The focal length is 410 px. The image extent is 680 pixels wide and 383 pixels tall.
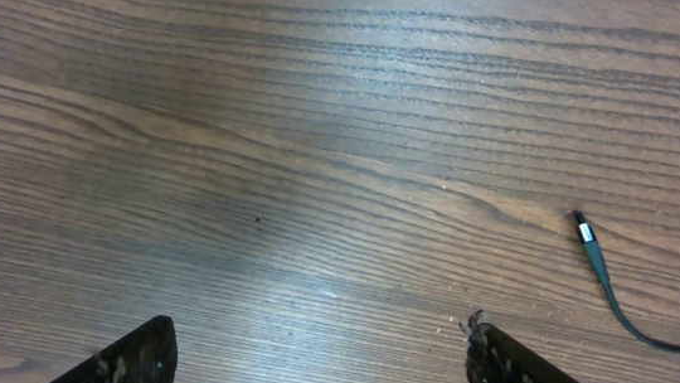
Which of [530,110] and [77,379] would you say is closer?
[77,379]

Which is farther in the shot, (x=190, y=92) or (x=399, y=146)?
(x=399, y=146)

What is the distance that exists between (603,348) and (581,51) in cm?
19.6

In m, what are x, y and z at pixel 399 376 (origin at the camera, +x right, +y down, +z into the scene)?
(0.039, 0.120, 0.266)

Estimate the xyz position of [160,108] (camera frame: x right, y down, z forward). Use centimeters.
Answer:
(-8.9, -4.1, 20.0)

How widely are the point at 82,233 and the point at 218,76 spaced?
11.3 cm

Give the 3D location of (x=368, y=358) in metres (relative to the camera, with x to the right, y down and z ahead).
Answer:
(0.018, 0.106, 0.259)

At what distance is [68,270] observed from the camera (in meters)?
0.219

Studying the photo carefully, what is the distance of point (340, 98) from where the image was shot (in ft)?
0.682

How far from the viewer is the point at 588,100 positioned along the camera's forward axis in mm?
222

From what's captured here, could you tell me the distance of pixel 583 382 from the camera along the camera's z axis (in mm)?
284

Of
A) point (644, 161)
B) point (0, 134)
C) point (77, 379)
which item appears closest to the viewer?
point (77, 379)

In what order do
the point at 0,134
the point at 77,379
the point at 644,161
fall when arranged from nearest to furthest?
the point at 77,379
the point at 0,134
the point at 644,161

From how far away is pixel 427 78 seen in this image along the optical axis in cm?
20.9

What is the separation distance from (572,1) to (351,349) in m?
0.227

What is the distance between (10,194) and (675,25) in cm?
35.4

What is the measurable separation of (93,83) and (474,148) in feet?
0.641

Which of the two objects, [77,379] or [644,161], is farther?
[644,161]

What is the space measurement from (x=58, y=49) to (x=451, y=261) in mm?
232

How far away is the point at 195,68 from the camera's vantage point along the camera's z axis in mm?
196

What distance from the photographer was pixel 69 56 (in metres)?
0.188

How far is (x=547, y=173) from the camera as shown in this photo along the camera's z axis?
23.3 centimetres

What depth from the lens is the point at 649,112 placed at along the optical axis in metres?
0.228
